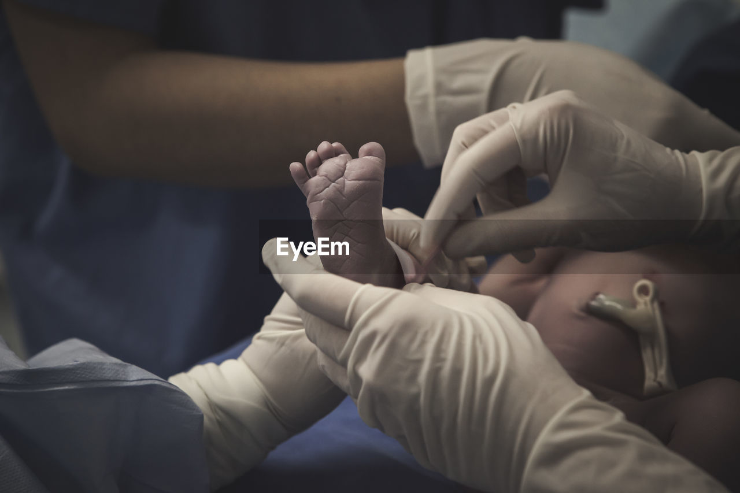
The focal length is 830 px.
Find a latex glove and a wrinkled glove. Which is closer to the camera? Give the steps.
Latex glove: pixel (259, 395), depth ≈ 43.6 cm
Wrinkled glove: pixel (473, 390), depth ≈ 34.8 cm
Depths: 34.8 < 43.6
Closer to the camera: wrinkled glove
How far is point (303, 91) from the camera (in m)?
0.554
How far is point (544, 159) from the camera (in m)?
0.421
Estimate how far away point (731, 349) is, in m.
0.436
